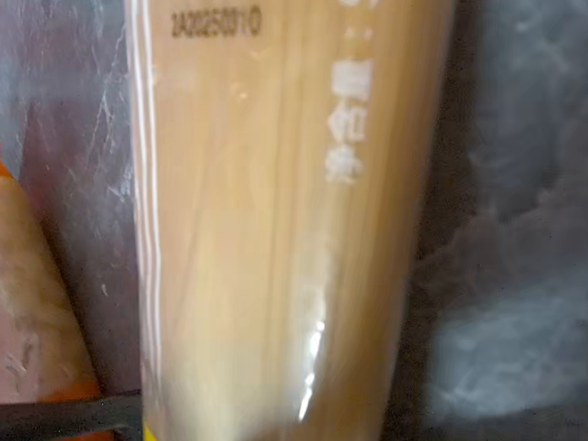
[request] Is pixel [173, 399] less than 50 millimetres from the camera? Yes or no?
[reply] no
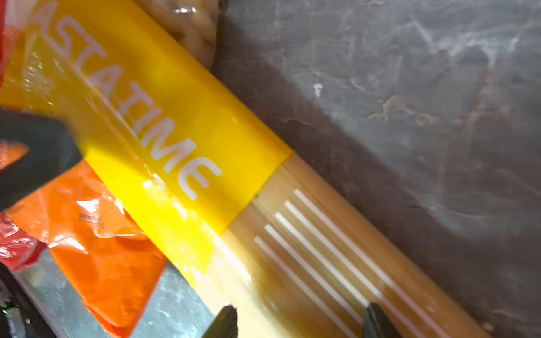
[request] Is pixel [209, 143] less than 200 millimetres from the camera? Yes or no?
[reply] yes
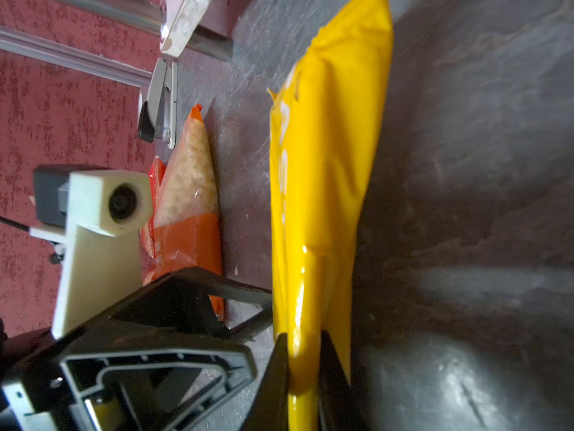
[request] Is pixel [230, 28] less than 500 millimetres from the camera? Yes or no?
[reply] yes
